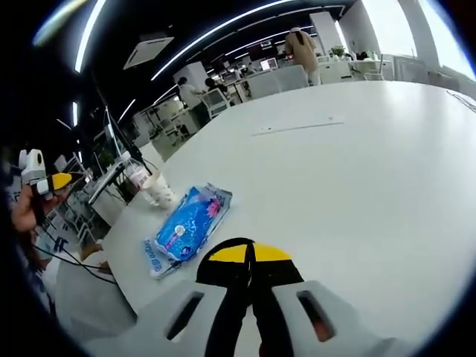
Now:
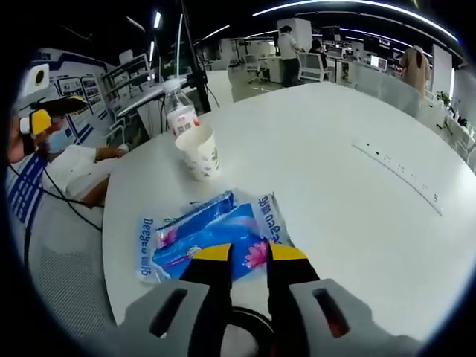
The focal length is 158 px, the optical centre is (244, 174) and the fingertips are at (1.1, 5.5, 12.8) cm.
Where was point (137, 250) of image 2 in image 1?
[146, 257]
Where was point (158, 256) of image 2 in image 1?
[158, 240]
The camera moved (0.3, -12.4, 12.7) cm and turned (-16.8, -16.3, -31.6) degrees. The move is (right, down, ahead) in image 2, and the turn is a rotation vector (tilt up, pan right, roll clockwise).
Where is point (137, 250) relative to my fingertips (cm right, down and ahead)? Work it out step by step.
Match in image 1: (146, 257)
Lens distortion: too large to triangulate
Depth by eye ≈ 16.3 cm
Right of the camera ≈ -14.9 cm
Down from the camera ≈ 10.7 cm
From the fingertips = (right, down, depth) − fingertips = (-14.9, 10.7, 16.3) − (1.1, 5.5, 12.8) = (-16.0, 5.2, 3.5) cm
Between the fingers? no
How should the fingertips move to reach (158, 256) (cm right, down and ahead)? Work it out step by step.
Match in image 1: (158, 240)
Lens distortion: too large to triangulate
Depth by eye ≈ 14.0 cm
Right of the camera ≈ -9.7 cm
Down from the camera ≈ 9.3 cm
From the fingertips = (right, down, depth) − fingertips = (-9.7, 9.3, 14.0) − (1.1, 5.5, 12.8) = (-10.8, 3.8, 1.2) cm
Between the fingers? no
